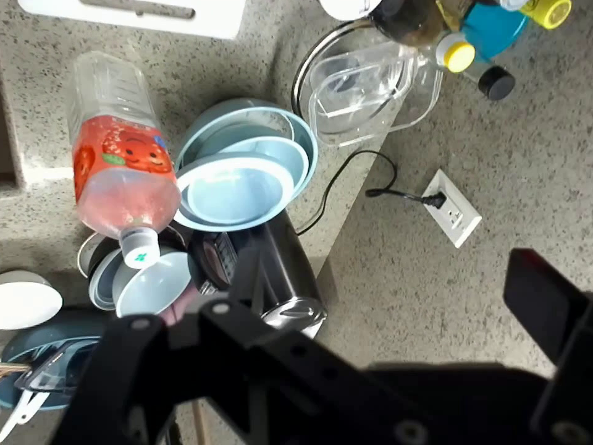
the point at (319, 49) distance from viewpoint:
61 centimeters
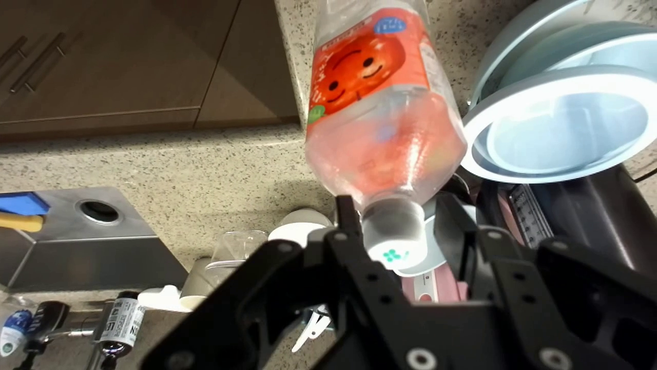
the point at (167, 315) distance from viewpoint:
103 centimeters
